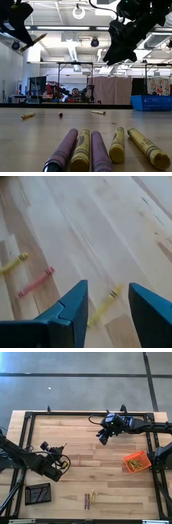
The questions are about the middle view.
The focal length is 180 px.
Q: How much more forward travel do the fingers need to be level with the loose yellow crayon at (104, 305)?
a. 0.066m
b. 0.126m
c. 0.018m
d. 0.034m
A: b.
